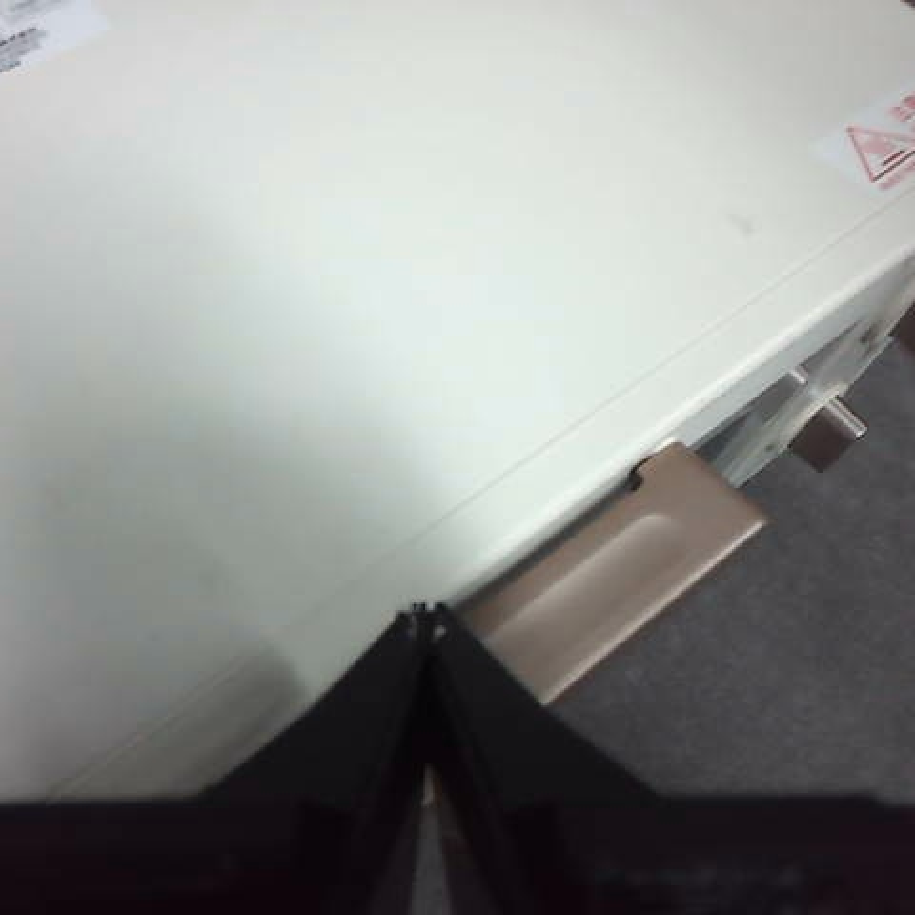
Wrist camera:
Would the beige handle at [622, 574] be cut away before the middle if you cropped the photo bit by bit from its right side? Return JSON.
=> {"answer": "yes"}
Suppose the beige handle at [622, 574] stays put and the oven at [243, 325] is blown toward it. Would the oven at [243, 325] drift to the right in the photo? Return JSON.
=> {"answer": "yes"}
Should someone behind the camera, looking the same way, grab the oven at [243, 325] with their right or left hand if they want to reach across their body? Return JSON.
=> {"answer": "right"}
